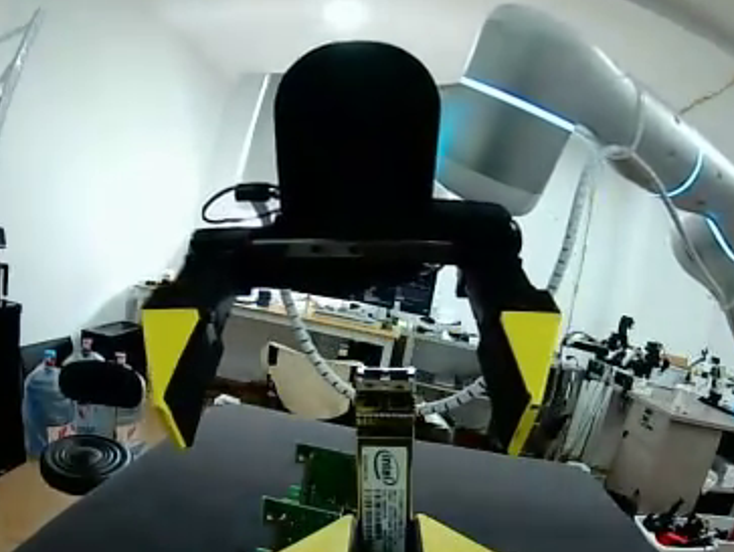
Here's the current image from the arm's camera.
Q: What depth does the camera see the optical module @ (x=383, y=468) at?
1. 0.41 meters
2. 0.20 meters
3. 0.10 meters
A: 3
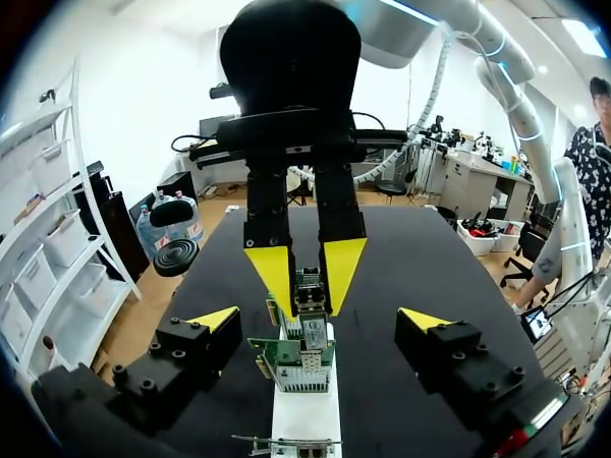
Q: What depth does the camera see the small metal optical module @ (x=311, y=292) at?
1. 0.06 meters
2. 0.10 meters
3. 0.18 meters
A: 2
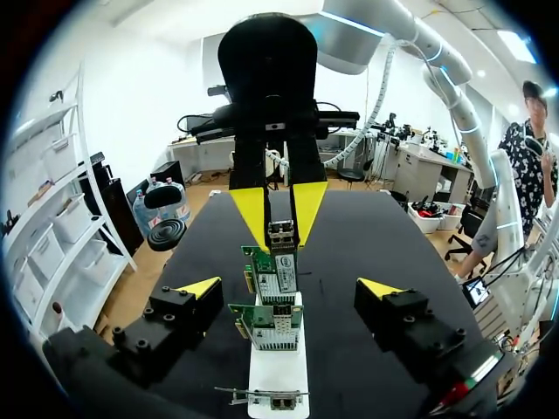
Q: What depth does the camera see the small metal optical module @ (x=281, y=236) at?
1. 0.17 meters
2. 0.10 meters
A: 2
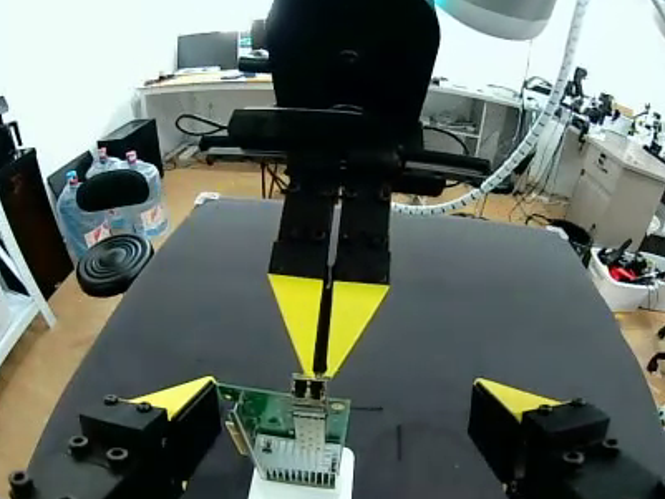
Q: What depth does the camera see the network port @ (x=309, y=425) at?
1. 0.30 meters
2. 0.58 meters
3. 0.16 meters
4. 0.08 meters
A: 3
